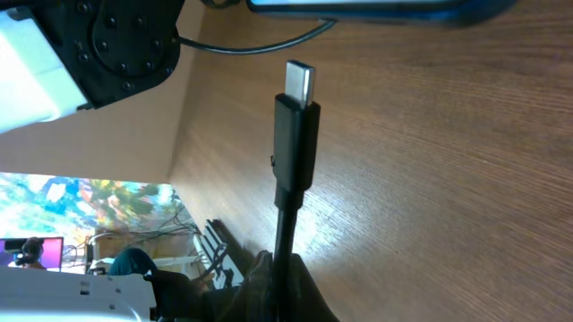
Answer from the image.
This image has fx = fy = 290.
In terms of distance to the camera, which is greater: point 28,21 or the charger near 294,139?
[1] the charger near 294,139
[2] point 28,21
[2] point 28,21

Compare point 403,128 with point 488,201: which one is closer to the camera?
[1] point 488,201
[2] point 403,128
[1] point 488,201

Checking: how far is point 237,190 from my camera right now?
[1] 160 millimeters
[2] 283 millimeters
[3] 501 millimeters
[3] 501 millimeters

